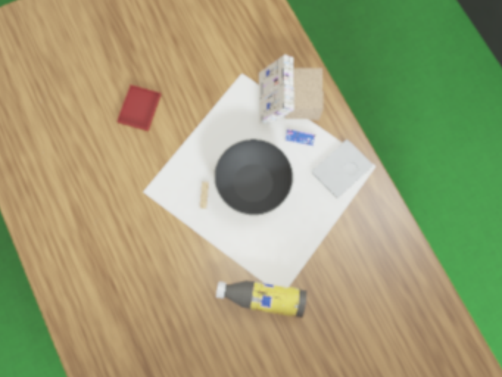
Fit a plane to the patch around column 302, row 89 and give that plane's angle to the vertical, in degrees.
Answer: 90
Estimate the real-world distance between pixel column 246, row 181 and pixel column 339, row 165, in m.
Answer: 0.199
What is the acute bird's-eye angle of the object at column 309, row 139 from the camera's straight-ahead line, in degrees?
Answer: 84
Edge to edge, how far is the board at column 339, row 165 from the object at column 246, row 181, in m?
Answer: 0.056
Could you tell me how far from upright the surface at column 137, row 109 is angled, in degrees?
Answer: 90
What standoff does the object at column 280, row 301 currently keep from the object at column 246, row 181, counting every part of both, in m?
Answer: 0.127
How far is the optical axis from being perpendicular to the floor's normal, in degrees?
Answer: 74
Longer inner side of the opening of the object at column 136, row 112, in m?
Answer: 0.085
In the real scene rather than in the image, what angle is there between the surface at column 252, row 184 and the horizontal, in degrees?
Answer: 0
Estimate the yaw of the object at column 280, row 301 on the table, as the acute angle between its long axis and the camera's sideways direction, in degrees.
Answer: 9
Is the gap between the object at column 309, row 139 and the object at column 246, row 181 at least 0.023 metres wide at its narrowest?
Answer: Yes
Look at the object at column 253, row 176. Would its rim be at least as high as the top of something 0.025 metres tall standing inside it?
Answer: Yes
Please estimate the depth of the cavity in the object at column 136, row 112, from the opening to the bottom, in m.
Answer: 0.012
